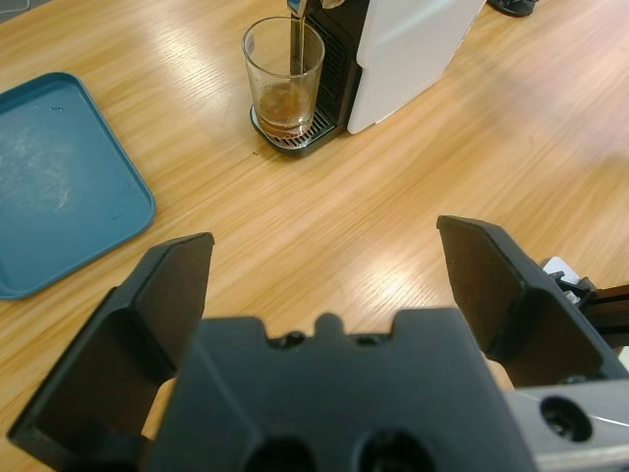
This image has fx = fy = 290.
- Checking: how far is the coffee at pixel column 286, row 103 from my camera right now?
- Somewhere near 28.2 centimeters.
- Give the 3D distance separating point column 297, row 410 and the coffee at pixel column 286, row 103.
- The distance is about 29.4 centimeters.
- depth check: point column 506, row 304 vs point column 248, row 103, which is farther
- Probably point column 248, row 103.
